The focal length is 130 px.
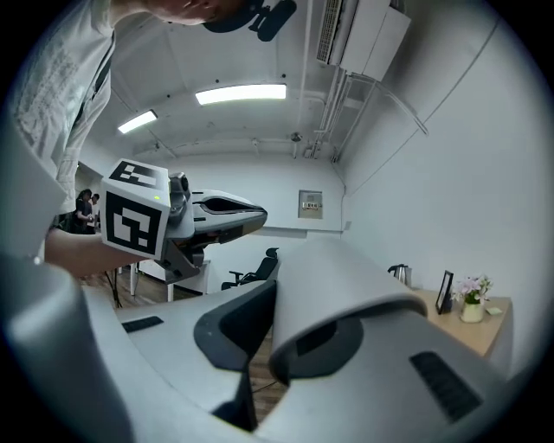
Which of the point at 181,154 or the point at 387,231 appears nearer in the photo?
the point at 387,231

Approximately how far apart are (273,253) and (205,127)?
9.323 ft

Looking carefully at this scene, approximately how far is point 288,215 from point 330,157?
1.597m

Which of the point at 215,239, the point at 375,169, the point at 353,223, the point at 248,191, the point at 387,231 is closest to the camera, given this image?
the point at 215,239

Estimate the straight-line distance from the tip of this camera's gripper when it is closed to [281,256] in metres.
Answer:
2.225

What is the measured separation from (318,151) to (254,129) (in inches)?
53.02

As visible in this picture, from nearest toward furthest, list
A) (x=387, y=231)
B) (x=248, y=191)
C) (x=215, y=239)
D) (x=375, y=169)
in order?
(x=215, y=239), (x=387, y=231), (x=375, y=169), (x=248, y=191)

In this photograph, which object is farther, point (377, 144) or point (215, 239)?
point (377, 144)

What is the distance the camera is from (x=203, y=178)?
8.508 feet

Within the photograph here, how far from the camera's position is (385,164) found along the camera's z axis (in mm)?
1244

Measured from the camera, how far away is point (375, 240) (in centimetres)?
144.8

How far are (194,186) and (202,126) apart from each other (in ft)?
4.257

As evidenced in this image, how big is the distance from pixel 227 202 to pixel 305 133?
262.9 centimetres

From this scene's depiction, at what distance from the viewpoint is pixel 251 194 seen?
2.473 meters

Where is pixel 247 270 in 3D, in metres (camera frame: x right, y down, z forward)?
(-0.558, 0.937, 2.214)

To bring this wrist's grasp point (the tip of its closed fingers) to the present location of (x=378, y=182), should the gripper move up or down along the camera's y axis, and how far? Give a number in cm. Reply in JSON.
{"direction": "up", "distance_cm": 51.0}

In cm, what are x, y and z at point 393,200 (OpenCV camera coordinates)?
(127.2, -20.0, 115.2)

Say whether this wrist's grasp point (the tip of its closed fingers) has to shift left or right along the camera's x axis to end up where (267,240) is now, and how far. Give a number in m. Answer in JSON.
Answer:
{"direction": "left", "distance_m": 0.177}

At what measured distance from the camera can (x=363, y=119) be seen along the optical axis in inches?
59.36

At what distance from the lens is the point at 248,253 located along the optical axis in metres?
2.282

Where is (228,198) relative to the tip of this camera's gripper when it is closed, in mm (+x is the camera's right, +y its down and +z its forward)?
(-62, -81, 67)

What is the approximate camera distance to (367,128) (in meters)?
1.476

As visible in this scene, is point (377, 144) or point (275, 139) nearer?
point (377, 144)

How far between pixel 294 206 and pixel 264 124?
5.497 feet

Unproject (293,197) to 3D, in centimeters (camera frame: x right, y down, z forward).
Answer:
(29.9, -39.5, 243.8)

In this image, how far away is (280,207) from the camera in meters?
2.404

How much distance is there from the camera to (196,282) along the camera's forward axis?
7.055 ft
